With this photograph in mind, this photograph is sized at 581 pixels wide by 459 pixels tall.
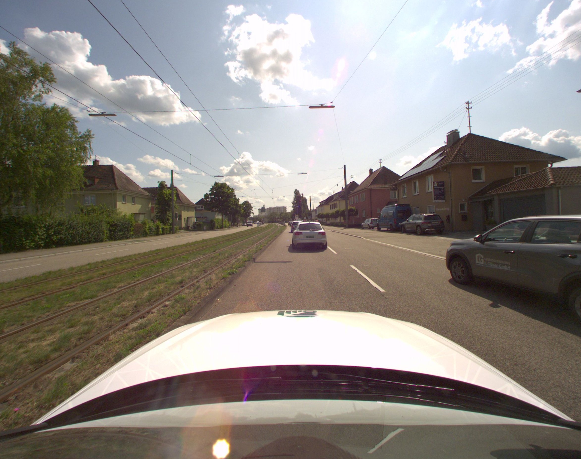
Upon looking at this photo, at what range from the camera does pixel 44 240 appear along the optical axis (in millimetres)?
19758

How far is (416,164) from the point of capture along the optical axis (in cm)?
2817

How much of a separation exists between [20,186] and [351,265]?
24.2 meters

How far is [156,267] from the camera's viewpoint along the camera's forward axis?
8.49m

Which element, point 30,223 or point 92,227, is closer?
point 30,223

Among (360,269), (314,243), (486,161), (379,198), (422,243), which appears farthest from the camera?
(379,198)

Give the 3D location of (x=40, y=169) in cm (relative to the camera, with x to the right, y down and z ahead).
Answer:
(-1919, -459, 1863)

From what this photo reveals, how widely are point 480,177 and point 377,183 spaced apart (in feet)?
73.0

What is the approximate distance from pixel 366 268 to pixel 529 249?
4.07 metres

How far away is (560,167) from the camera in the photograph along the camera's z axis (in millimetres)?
14354

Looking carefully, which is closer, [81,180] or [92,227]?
[81,180]

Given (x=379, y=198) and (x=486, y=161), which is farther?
(x=379, y=198)

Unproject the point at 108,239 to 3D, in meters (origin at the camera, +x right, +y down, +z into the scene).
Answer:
(-19.75, 1.09, 26.60)

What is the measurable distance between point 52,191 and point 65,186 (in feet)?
3.46

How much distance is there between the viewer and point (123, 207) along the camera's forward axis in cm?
3487

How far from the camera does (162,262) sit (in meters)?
9.59

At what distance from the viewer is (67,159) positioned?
19871mm

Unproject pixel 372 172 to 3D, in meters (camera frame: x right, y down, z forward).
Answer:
(17.22, -11.89, 49.63)

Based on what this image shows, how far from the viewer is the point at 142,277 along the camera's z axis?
273 inches

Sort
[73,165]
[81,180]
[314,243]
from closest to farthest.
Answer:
[314,243], [73,165], [81,180]

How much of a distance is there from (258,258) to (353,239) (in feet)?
35.3

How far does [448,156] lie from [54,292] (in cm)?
2557

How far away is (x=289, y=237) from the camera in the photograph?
22.3 meters
